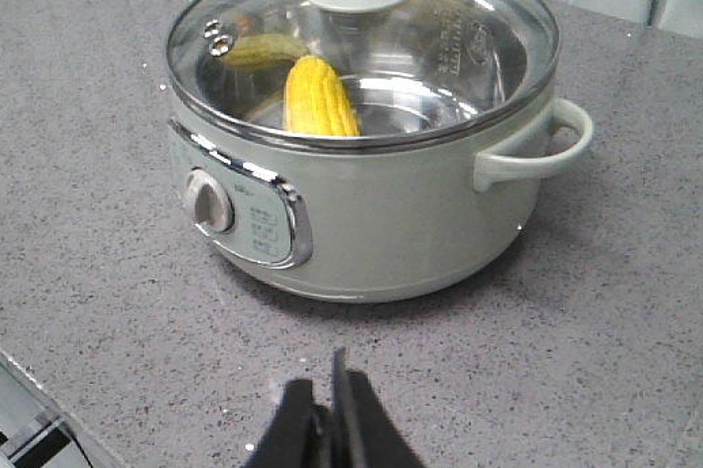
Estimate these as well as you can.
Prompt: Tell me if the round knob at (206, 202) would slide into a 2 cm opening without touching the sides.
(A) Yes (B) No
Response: B

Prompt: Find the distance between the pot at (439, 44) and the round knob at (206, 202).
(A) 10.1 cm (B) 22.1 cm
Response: B

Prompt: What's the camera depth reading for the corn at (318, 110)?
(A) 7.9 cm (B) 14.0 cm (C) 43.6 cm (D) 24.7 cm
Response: C

